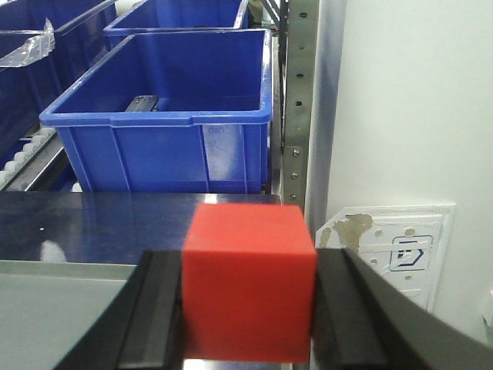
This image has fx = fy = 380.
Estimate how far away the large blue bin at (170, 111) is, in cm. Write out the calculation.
Physical size: about 34.3 cm
Edges: (44, 111), (270, 111)
Size in pixels = 270 - 44 = 226 px
Distance from the camera = focal length * physical size / size in pixels = 380 * 34.3 / 226 = 57.7 cm
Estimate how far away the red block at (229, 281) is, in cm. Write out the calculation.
Physical size: about 3.2 cm
Edges: (182, 280), (313, 284)
Size in pixels = sqrt((313 - 182)^2 + (284 - 280)^2) = 131 px
Distance from the camera = focal length * physical size / size in pixels = 380 * 3.2 / 131 = 9.3 cm
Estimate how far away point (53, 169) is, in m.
0.722
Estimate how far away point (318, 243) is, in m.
0.870
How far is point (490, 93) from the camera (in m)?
0.718
